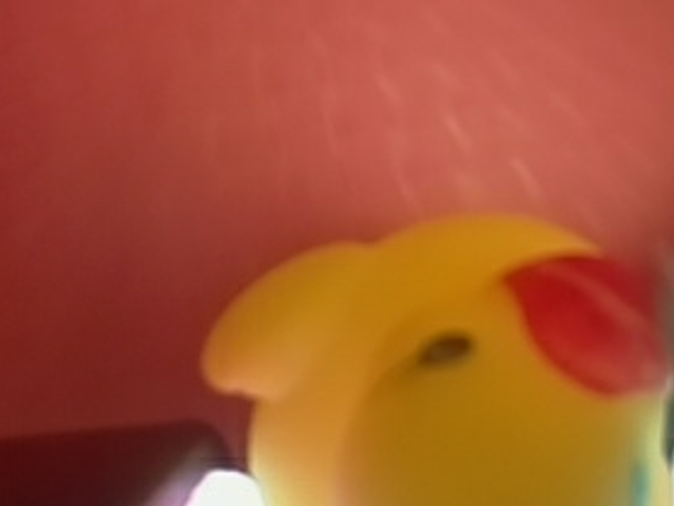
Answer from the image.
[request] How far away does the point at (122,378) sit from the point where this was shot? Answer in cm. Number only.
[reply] 11.0
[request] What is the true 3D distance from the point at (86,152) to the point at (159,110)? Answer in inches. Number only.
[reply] 0.4
